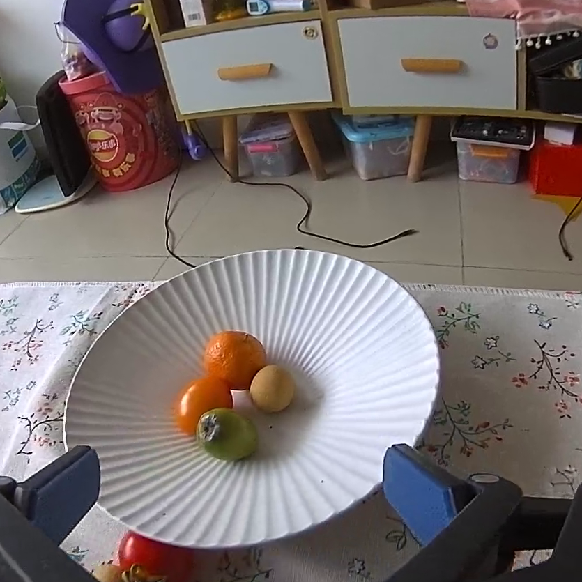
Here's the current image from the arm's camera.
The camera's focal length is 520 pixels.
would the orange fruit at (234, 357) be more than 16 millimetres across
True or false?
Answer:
true
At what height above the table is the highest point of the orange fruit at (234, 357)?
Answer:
41 millimetres
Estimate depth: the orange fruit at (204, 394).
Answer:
286 millimetres
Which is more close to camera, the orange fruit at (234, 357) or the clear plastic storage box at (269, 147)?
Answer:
the orange fruit
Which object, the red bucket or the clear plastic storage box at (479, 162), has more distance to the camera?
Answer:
the red bucket
